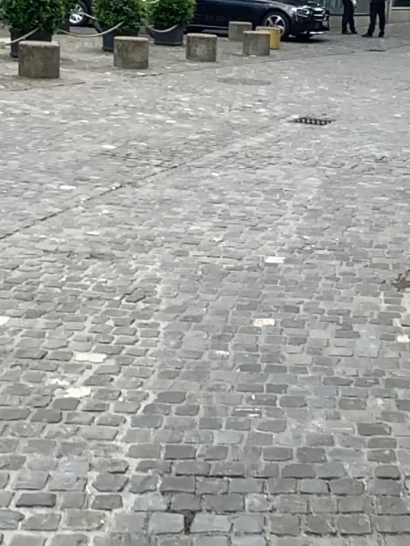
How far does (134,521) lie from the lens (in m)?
2.82

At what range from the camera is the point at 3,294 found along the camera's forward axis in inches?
178

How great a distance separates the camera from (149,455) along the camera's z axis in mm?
3188

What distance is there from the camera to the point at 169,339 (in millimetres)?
4133

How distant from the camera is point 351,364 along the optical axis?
3905mm
